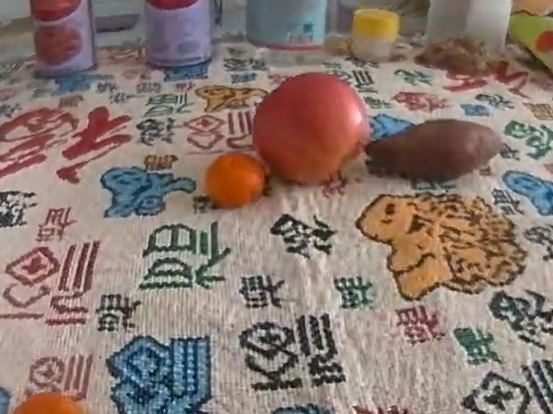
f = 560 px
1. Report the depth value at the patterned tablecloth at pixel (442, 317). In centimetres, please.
It's roughly 25.7 cm from the lens.
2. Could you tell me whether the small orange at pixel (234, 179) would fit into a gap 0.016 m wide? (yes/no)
No.
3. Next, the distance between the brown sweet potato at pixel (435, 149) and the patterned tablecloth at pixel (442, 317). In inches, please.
Straight line: 5.0 in.
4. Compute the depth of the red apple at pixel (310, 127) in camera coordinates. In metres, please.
It's 0.301 m away.
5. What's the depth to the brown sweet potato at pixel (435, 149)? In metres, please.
0.335 m.
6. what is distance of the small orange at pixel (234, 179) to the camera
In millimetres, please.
It's 302 mm away.
